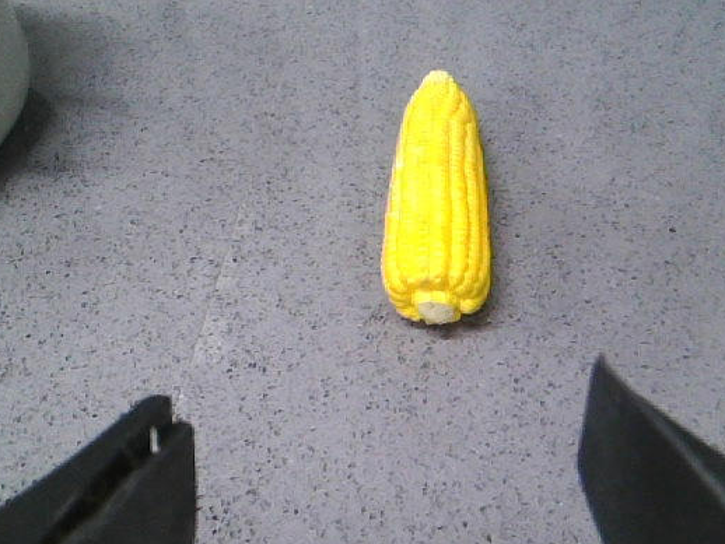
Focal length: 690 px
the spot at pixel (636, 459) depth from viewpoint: 9 centimetres
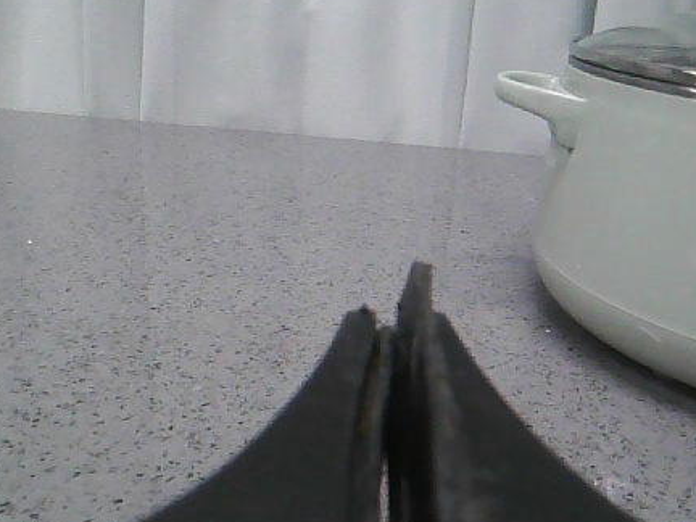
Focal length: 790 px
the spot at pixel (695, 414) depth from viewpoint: 33 centimetres
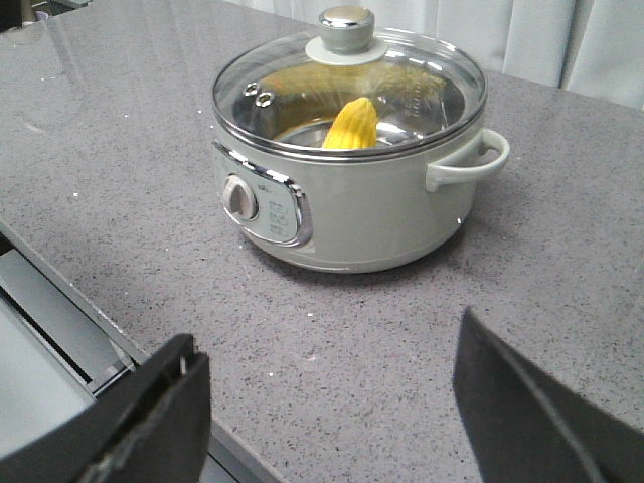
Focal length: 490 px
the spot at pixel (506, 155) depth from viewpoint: 37 centimetres
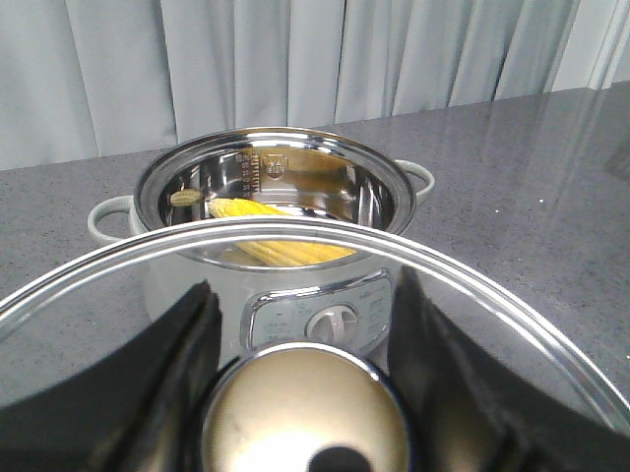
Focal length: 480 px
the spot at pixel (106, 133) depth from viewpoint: 71 centimetres
